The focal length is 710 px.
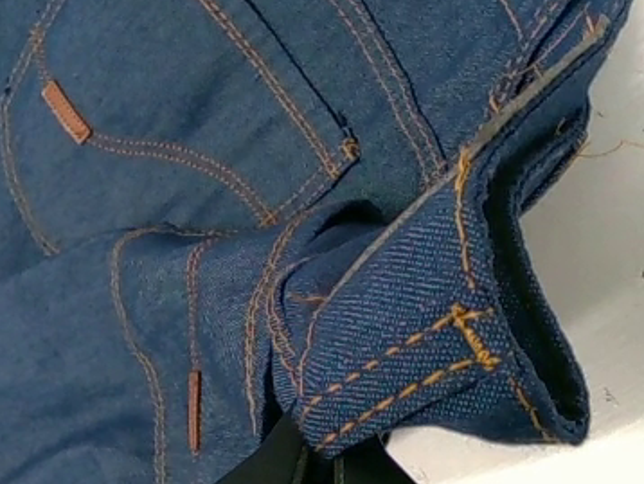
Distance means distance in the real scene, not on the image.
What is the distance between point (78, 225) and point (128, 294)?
5.7 centimetres

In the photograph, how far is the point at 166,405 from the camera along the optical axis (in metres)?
0.319

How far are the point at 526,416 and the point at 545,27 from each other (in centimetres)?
16.2

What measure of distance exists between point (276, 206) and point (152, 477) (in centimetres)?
14.3

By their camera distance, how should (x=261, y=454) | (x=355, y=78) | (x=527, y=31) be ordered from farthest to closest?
(x=355, y=78)
(x=527, y=31)
(x=261, y=454)

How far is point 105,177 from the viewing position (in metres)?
0.341

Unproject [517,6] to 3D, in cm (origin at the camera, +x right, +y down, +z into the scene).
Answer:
(6.6, -7.9, 24.5)

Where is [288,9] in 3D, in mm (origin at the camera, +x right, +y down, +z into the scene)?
(-13, -91, 290)

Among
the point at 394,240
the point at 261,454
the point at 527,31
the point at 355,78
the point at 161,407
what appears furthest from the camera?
the point at 161,407

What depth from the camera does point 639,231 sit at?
9.93 inches

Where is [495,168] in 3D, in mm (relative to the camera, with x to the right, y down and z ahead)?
(33, -14, 135)

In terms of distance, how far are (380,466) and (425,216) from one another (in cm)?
4.5

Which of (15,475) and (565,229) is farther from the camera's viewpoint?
(15,475)

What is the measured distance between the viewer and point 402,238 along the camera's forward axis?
12.3cm

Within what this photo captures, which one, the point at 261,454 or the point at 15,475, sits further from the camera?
the point at 15,475

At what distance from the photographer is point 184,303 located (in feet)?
0.973

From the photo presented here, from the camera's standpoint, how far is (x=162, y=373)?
1.040 feet

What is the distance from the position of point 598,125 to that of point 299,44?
11.9 centimetres

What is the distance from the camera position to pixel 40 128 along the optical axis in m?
0.354

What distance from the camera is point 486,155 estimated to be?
0.136 metres

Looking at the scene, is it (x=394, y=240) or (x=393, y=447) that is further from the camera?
(x=393, y=447)

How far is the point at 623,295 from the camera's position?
25.8cm
